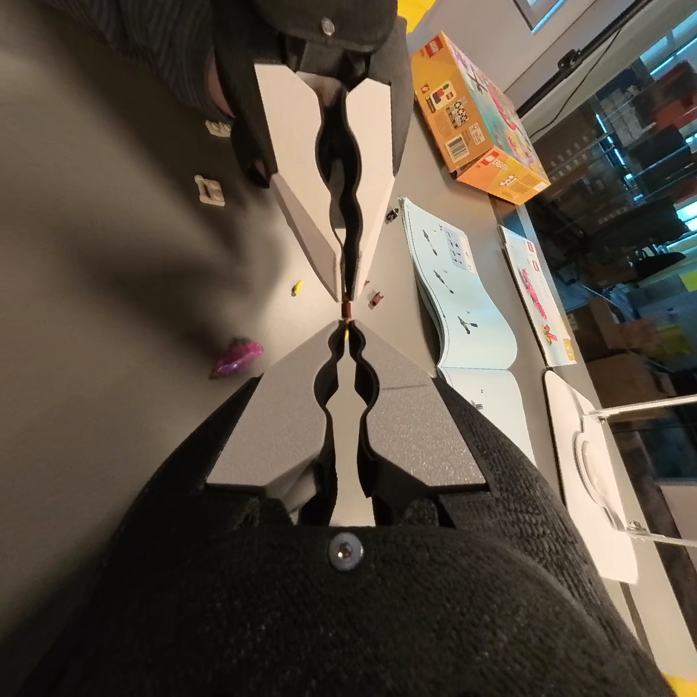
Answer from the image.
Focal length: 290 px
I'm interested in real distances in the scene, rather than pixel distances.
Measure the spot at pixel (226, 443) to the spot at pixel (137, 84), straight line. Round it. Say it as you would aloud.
nine inches

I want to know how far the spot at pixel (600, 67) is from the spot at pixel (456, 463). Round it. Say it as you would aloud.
one hundred fifty-six inches

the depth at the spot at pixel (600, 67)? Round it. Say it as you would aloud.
ninety-six inches

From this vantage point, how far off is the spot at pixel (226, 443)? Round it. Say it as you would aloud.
three inches

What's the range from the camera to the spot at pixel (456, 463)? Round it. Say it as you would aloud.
three inches

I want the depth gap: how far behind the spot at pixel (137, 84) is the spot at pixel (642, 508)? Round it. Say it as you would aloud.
eighty-seven inches

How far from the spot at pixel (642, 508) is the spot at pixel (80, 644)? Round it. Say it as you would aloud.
one hundred forty-three inches

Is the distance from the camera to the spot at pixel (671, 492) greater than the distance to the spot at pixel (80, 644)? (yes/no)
yes

